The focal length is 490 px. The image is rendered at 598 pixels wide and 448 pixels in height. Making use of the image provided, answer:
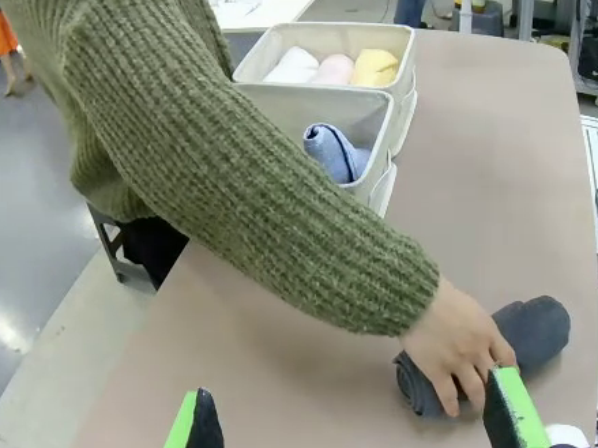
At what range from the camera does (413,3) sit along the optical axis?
2.647m

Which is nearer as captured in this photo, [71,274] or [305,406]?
[305,406]

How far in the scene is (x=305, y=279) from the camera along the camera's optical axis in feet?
1.308

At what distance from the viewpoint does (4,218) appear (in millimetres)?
2292

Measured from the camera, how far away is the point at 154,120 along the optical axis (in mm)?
383

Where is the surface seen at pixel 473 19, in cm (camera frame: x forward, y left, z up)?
(236.3, -92.0, 109.3)

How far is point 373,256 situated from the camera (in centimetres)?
39.6

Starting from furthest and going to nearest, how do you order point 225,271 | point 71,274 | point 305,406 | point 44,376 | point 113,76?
point 71,274 → point 44,376 → point 225,271 → point 305,406 → point 113,76

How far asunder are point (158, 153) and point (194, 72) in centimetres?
7.3

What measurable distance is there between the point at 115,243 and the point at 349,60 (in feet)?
3.992

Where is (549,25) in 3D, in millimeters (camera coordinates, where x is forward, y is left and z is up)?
(2692, -1586, 1284)

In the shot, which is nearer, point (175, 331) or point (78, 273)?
point (175, 331)

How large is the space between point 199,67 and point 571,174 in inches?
24.82

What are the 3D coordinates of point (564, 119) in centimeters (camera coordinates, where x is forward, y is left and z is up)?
(83.4, -50.4, 20.5)

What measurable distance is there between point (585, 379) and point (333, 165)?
403 millimetres

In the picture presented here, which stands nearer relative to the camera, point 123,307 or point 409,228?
point 409,228

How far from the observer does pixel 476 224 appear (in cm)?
68.6

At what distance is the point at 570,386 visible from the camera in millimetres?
495

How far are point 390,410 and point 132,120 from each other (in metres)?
0.400

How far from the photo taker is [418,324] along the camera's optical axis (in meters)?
0.423

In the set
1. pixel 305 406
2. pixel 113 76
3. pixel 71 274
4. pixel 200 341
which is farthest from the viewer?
pixel 71 274

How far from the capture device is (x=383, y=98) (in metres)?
0.703

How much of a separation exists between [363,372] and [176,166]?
32.4 cm
